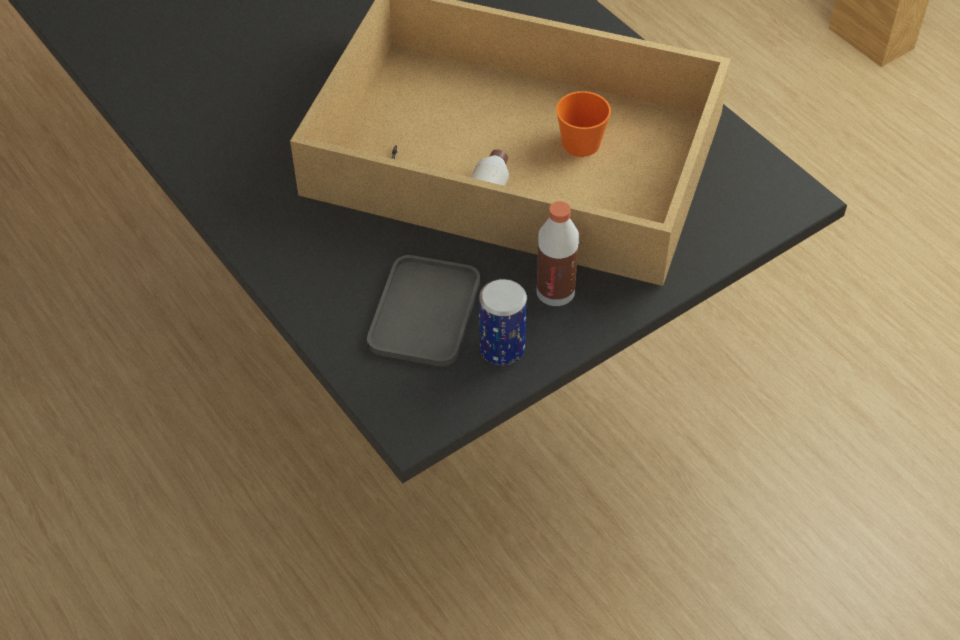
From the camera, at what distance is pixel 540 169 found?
232.0 cm

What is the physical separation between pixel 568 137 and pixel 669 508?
2.445ft

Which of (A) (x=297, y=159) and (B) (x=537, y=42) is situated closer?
(A) (x=297, y=159)

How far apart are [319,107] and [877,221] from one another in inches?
54.57

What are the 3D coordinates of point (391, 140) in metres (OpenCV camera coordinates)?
(-0.146, -0.297, 2.365)

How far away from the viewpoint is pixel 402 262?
7.199 ft

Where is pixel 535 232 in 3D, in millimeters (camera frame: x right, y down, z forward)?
(84, -133, 2171)

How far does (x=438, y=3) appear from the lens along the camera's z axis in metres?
2.408

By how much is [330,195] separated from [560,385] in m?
0.496

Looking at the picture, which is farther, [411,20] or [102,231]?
[102,231]

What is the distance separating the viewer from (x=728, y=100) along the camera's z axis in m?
3.314

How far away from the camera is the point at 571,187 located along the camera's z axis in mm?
2295

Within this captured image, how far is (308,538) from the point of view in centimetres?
259.2

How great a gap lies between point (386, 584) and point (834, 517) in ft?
2.703

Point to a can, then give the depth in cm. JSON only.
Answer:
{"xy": [502, 322], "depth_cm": 199.3}

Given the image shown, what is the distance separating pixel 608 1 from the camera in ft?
11.618

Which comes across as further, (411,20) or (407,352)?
(411,20)

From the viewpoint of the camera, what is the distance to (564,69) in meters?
2.427

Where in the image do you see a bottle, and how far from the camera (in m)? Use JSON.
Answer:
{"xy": [557, 256], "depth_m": 2.057}
